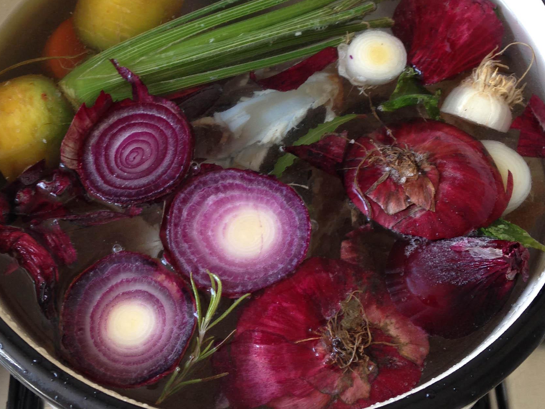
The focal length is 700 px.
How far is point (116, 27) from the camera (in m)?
0.329
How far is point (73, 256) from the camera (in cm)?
29.2
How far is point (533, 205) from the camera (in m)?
0.309
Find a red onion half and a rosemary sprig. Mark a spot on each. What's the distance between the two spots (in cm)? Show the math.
Red onion half: at (425, 179), depth ≈ 27.4 cm
Rosemary sprig: at (201, 340), depth ≈ 27.6 cm
Gap in the image plane ≈ 10.8 cm
Depth gap = 27.6 - 27.4 = 0.2 cm
Straight-line distance = sqrt(gap in the image plane^2 + depth gap^2) = sqrt(10.8^2 + 0.2^2) = 10.8 cm
